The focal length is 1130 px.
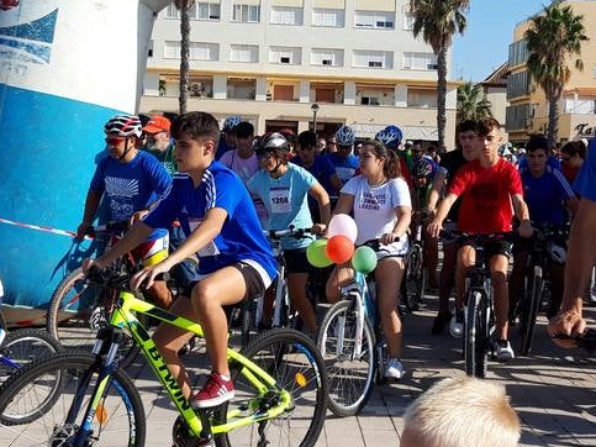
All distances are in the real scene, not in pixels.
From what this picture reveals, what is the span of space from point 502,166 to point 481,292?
1428 mm

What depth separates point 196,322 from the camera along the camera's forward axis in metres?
5.65

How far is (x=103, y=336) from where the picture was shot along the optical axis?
17.2 ft

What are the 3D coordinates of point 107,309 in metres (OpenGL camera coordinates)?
(-0.92, -0.41, -5.53)

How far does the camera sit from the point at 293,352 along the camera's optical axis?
620 centimetres

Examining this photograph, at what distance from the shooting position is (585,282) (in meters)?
4.24

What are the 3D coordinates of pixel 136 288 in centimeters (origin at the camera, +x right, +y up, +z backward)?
(-75, -30, -532)

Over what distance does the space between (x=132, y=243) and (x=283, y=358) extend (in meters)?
1.01

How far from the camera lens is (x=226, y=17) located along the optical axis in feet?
217

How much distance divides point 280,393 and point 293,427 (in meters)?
0.43

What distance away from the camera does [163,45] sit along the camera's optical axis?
6620 centimetres

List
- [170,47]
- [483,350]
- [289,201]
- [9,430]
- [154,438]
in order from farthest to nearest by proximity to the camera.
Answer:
[170,47], [289,201], [483,350], [154,438], [9,430]

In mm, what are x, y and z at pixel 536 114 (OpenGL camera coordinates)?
(14767, 6784, -69080)

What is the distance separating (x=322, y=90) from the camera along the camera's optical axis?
6718cm

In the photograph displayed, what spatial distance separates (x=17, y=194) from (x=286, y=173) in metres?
2.46

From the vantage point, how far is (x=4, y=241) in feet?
33.8

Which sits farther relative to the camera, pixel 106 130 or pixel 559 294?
pixel 559 294

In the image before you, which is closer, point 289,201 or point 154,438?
point 154,438

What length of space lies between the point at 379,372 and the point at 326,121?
191ft

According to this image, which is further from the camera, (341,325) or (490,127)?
(490,127)

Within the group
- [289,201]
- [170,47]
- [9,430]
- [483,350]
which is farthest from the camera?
[170,47]

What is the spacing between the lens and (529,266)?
32.9ft

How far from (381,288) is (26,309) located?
378cm
